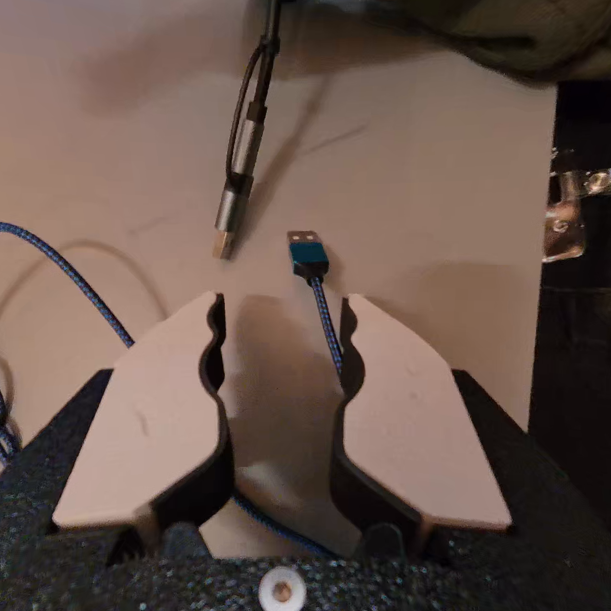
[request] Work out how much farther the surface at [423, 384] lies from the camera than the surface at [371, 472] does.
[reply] 2.1 centimeters.
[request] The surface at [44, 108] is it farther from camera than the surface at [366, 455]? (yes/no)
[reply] Yes.
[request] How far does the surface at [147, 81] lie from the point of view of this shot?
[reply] 17.9 centimeters.
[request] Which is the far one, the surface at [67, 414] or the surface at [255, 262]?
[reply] The surface at [255, 262].
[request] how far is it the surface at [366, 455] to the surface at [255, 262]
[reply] 11.2 centimeters.
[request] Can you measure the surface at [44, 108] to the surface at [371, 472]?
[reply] 20.9 centimeters.
